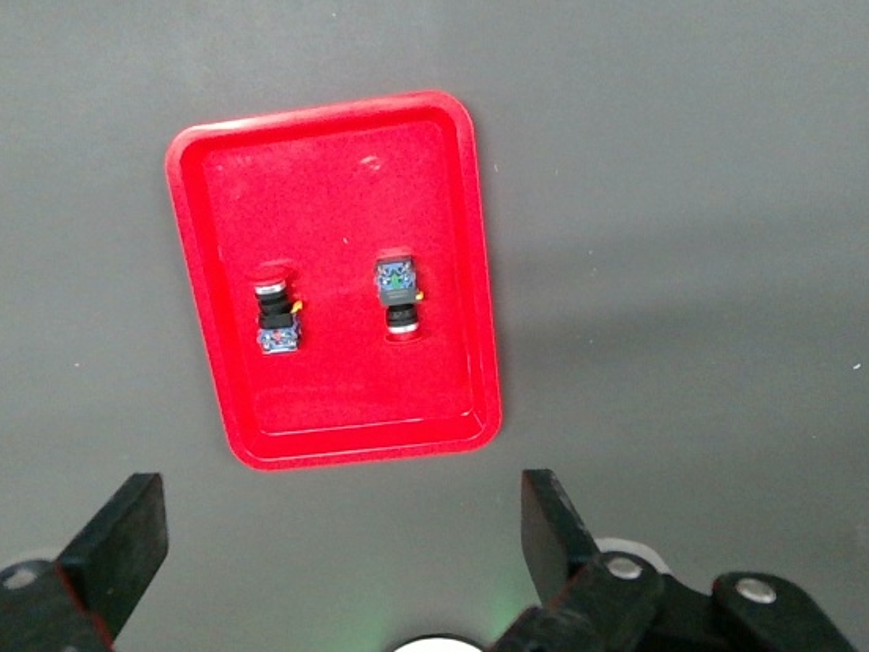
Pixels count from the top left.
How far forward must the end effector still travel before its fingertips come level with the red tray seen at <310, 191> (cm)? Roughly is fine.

Around 40 centimetres to go.

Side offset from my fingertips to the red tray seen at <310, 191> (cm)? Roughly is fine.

Probably 6 centimetres left.

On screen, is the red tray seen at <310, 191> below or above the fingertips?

The red tray seen at <310, 191> appears above the fingertips in the frame.

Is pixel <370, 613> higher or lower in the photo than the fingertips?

Pixel <370, 613> is lower in the photo.

